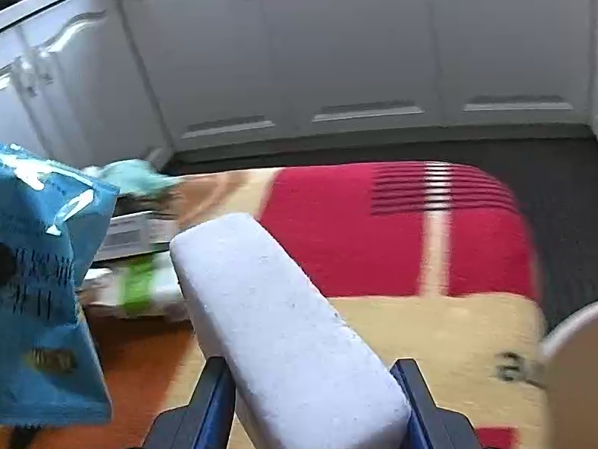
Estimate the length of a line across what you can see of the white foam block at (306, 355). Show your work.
True size ≈ 2.9 cm
Endpoints: (237, 394), (353, 329)
Apparent size = √((353 − 237)² + (394 − 329)²) = 133 px
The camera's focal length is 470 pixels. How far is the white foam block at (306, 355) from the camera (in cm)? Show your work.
Distance from the camera = focal length × true size / apparent size = 470 × 2.9 / 133 = 10.2 cm
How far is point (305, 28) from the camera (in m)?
1.207
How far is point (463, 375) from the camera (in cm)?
21.4
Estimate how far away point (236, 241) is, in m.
0.128
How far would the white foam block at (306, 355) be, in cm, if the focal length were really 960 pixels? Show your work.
Distance from the camera = focal length × true size / apparent size = 960 × 2.9 / 133 = 20.9 cm
